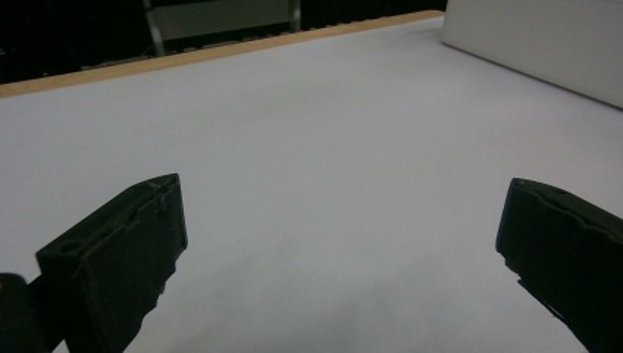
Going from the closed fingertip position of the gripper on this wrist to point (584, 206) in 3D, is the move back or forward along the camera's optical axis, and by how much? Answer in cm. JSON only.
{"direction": "back", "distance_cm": 4.4}

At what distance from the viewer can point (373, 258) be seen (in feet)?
0.60

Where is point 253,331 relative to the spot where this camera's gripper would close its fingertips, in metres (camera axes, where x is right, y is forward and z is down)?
(-0.037, 0.038, 0.066)

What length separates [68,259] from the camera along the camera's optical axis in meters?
0.05

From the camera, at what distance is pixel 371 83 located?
1.187 ft

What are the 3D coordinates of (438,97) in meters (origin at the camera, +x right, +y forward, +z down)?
(0.135, 0.338, -0.084)

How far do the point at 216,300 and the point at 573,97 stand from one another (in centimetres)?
40.8

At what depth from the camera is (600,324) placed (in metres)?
0.06

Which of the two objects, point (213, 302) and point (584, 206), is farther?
point (213, 302)

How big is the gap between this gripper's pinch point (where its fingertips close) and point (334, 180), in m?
0.12

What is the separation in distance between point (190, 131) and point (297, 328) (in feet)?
0.64

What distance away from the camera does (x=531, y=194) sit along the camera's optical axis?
0.08m

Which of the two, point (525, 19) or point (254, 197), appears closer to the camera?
point (254, 197)

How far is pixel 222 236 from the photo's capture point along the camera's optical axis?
0.635 feet

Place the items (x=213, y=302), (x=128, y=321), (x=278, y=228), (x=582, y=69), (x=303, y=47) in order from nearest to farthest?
(x=128, y=321) → (x=213, y=302) → (x=278, y=228) → (x=582, y=69) → (x=303, y=47)

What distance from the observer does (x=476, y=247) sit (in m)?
0.19

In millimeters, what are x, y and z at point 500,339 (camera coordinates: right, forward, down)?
(91, 152, 78)

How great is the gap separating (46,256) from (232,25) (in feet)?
6.10

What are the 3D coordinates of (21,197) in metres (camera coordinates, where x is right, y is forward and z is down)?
(-0.195, 0.212, 0.014)

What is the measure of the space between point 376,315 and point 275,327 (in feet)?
0.17

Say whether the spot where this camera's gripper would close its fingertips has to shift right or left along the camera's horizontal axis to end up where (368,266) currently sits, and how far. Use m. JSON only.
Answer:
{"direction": "right", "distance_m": 0.022}

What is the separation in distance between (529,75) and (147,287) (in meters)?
0.46

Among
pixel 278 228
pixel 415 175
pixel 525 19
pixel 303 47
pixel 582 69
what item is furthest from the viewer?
pixel 303 47

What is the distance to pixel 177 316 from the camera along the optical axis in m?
0.16

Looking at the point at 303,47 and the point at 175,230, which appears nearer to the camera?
the point at 175,230

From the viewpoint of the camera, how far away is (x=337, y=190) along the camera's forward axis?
0.23 m

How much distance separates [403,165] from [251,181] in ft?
0.38
